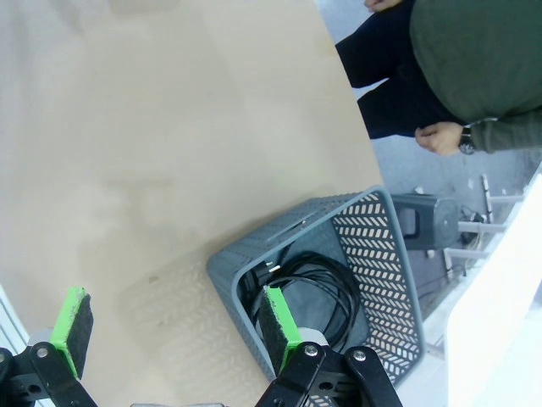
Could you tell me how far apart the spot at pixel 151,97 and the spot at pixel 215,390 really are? roughly 41.2 cm
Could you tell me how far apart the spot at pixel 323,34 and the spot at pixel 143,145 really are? roughly 29.7 cm
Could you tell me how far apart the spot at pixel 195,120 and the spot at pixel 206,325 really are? roughly 26.5 cm
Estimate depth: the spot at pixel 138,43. The camera is 38.9 cm from the spot at pixel 138,43.
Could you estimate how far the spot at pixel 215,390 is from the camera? I'd estimate 37.3 cm.
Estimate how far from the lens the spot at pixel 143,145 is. About 38.3 cm.
